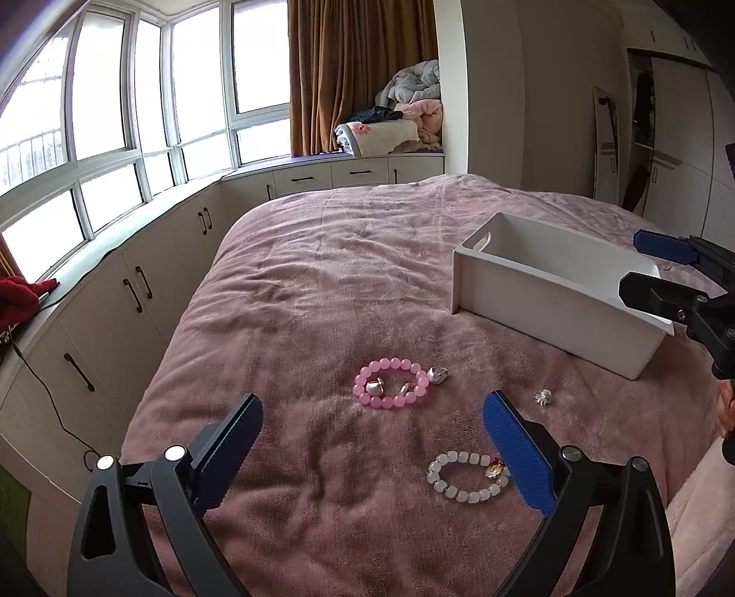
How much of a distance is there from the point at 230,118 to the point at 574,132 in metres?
2.583

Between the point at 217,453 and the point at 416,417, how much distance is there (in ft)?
0.708

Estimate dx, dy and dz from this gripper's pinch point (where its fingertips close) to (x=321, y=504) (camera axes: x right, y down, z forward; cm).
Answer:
(-4.0, 12.0, 6.2)

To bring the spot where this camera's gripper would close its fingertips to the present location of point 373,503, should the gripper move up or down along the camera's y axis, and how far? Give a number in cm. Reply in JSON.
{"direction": "down", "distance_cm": 11.6}

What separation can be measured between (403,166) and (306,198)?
3.615ft

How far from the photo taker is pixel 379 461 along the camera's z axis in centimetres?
22.5

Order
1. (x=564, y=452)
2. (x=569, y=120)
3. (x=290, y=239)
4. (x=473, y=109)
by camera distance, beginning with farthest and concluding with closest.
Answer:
(x=569, y=120), (x=473, y=109), (x=290, y=239), (x=564, y=452)

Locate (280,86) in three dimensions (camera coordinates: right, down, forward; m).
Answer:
(-0.703, -1.802, 1.574)

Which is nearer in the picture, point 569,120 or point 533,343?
point 533,343

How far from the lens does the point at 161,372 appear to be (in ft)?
1.013

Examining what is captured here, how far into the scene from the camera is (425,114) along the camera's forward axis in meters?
1.443

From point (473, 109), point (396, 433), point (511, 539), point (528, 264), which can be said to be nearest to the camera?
point (511, 539)

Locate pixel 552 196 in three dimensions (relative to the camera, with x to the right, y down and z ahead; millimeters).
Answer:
(750, -497, 909)

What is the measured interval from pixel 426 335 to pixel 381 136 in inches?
60.95

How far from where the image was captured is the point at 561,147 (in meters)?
1.330

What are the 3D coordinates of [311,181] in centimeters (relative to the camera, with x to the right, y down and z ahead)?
(-36.2, -83.2, 156.3)

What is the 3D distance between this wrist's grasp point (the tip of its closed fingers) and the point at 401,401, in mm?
152

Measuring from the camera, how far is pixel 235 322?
362mm

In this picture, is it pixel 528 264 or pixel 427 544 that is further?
pixel 528 264

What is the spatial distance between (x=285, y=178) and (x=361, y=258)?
4.496 feet

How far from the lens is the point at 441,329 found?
0.347 meters

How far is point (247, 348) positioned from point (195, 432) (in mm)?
124

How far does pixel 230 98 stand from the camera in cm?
151.4

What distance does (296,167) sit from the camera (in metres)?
1.496

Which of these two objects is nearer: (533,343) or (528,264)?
(533,343)

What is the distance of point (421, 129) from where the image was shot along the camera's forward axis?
1510 mm

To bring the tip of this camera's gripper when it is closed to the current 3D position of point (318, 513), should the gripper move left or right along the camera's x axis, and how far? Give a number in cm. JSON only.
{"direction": "left", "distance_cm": 4.2}
